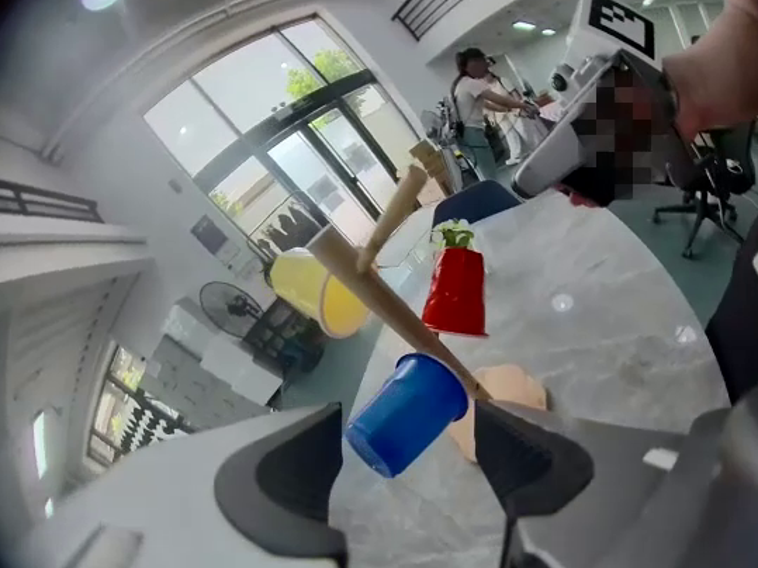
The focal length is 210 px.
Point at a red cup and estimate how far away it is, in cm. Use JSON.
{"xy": [454, 304], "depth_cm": 17.3}
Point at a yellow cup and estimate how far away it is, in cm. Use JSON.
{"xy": [298, 279], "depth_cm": 14.7}
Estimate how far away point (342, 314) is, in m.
0.155
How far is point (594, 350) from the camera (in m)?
0.258
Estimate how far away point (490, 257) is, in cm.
55.0
